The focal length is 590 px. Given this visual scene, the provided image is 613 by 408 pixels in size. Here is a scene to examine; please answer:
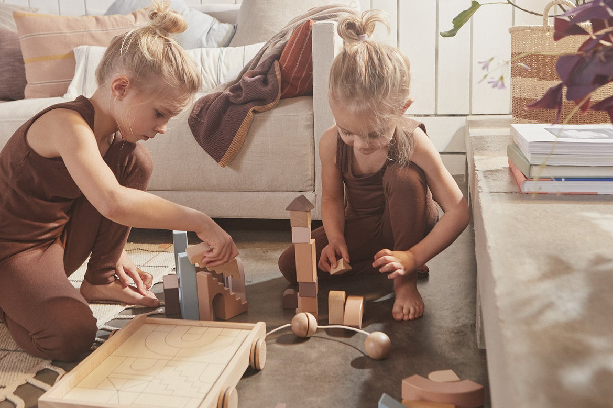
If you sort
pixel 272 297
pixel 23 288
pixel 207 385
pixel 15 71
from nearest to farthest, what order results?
pixel 207 385 < pixel 23 288 < pixel 272 297 < pixel 15 71

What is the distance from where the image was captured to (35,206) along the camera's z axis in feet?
4.03

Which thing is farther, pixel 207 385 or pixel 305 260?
pixel 305 260

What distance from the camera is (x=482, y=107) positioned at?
9.19ft

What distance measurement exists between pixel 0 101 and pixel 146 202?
5.65 ft

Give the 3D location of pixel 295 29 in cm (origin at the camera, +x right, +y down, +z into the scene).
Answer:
(-3, -54, 180)

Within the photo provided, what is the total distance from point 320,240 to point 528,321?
97 centimetres

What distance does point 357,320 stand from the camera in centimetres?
117

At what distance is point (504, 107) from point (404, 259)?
182 centimetres

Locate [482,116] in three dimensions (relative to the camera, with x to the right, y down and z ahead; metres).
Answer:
(0.84, -0.42, 2.81)

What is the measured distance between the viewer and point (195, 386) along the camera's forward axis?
0.91 m

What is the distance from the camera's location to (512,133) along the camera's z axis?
132 centimetres

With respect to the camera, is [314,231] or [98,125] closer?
[98,125]

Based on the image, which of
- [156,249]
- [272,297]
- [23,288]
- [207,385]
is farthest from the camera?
[156,249]

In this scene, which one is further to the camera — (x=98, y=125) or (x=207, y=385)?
(x=98, y=125)

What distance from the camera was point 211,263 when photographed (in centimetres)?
119

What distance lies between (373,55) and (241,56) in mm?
1134

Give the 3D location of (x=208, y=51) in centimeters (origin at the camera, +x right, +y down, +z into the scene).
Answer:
(-38, -59, 225)

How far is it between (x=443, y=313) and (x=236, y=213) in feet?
2.66

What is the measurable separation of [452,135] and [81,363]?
2268 mm

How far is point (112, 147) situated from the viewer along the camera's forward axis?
1319 mm

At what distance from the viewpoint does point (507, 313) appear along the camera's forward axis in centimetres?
54

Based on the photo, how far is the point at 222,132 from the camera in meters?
1.75
